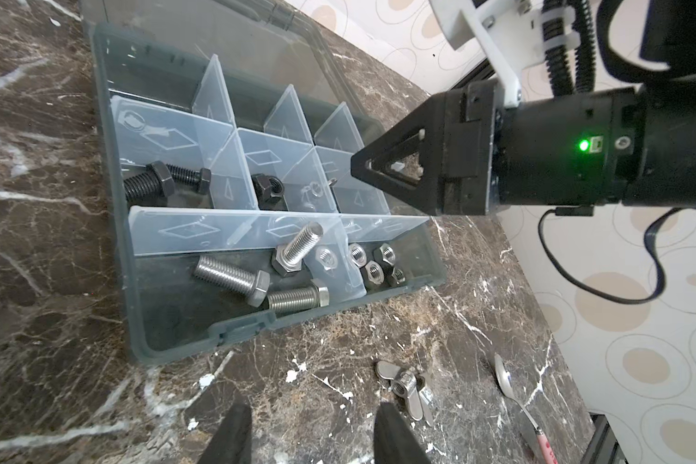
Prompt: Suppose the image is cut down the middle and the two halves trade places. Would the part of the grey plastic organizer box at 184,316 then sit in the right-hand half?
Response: Yes.

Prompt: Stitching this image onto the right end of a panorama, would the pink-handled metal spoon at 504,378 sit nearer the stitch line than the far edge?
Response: No.

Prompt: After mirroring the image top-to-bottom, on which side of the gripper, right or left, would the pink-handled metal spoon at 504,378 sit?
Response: Right.

